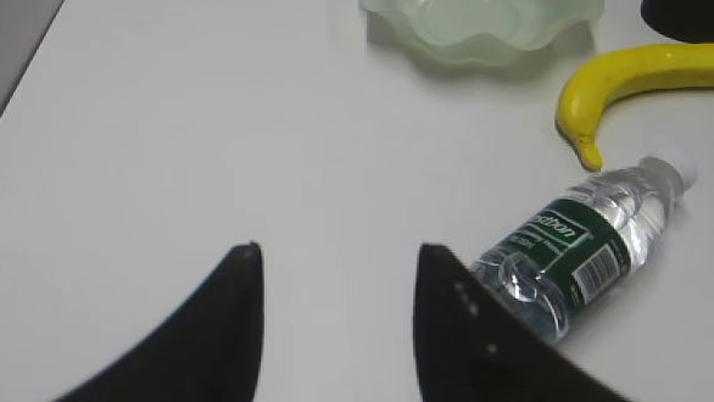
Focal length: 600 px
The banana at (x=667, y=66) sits forty-seven centimetres from the camera.
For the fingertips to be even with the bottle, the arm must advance nineteen centimetres.
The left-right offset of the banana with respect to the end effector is twenty-six centimetres to the right.
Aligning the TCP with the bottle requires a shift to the right.
